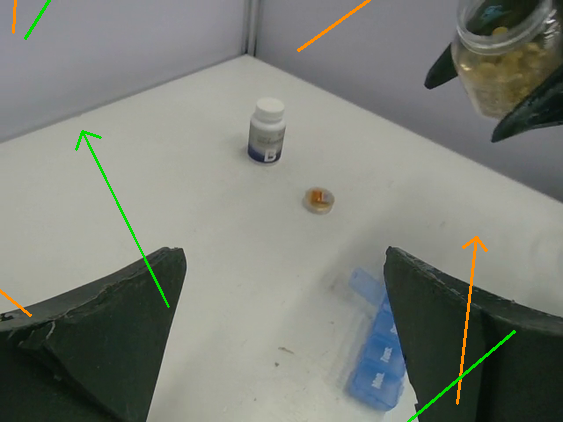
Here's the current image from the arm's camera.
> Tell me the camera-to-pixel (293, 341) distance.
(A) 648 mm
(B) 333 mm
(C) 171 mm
(B) 333 mm
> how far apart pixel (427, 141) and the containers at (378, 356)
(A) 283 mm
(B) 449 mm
(B) 449 mm
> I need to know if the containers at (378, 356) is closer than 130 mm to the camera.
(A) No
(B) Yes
(A) No
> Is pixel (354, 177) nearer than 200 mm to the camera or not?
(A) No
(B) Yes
(A) No
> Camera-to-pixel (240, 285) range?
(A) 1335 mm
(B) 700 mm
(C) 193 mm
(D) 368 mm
(D) 368 mm
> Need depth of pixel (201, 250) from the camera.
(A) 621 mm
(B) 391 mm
(B) 391 mm
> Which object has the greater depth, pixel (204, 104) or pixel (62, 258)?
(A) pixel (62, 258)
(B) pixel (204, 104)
(B) pixel (204, 104)
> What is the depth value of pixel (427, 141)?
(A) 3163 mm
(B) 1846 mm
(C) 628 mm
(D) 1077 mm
(C) 628 mm
